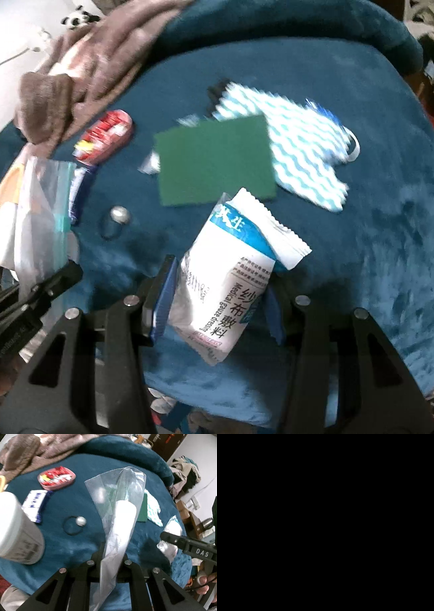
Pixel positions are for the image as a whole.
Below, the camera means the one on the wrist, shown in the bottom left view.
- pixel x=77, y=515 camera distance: 10in.
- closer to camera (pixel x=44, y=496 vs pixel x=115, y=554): Pixel x=115, y=554.
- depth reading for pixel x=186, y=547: 4in.
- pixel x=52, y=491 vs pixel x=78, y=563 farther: Pixel x=52, y=491.
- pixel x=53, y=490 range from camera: 10in.
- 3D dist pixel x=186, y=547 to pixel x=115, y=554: 5in.
